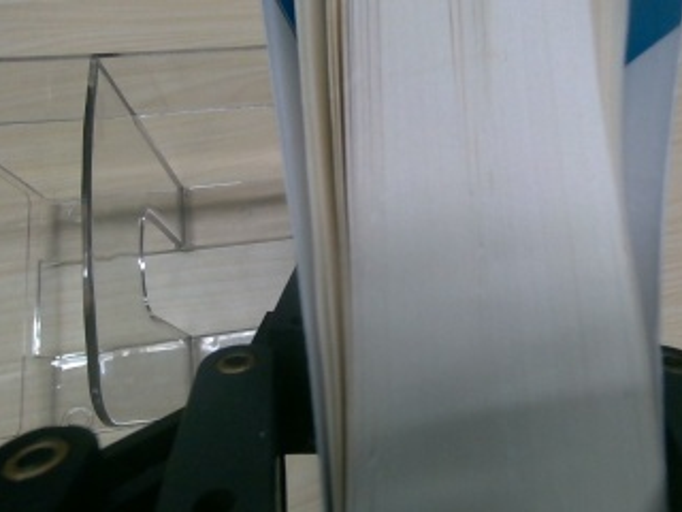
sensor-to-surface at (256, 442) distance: 6.3cm
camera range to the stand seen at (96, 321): 16.4cm
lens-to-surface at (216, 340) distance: 28.5cm
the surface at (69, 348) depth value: 28.0cm
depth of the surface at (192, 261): 29.9cm
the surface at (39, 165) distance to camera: 31.2cm
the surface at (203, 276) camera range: 29.6cm
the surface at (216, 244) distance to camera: 30.2cm
